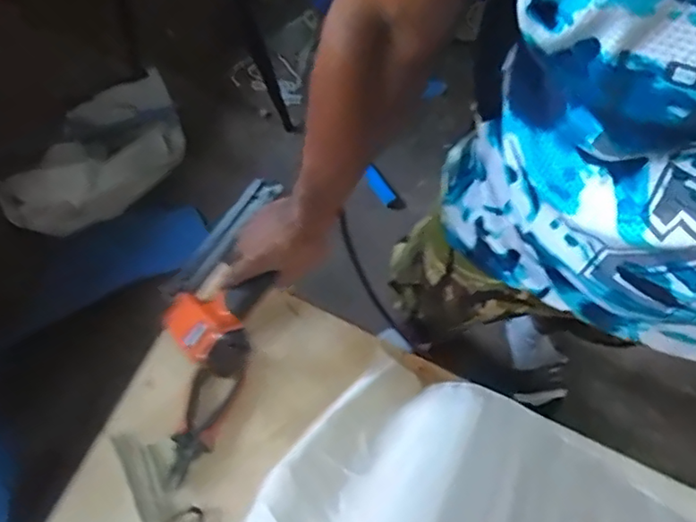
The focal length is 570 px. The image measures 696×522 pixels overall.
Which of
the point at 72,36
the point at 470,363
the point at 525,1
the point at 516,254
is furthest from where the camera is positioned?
the point at 72,36

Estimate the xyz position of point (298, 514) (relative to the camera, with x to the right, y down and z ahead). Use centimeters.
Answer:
(-4.5, 23.1, 52.0)

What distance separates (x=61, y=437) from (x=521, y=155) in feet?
4.62

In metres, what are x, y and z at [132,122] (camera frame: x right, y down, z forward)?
(-0.561, -0.361, 1.492)

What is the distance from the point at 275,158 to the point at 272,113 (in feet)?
0.39

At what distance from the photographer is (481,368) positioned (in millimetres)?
1195

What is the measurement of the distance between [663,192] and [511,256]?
19.6cm

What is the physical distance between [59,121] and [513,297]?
4.279 ft

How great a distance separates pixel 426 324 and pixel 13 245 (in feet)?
3.21

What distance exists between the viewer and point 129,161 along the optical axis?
1338mm

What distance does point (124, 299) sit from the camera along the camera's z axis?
1.40m

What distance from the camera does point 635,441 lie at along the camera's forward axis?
121.6cm

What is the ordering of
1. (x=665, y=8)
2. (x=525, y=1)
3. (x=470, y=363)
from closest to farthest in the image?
(x=665, y=8) → (x=525, y=1) → (x=470, y=363)

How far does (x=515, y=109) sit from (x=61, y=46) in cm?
127.0

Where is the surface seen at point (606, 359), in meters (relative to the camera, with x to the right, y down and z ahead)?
(0.558, 0.213, 1.232)

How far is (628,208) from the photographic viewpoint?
0.34 m

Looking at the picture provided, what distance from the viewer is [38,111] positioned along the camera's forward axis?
1431 millimetres

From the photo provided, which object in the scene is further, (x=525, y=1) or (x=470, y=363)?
(x=470, y=363)

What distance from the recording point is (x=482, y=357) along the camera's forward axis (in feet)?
3.91

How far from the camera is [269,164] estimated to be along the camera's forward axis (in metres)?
1.54

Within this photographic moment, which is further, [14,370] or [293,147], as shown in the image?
[293,147]

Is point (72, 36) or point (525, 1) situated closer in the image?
point (525, 1)

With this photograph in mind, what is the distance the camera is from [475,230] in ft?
1.74
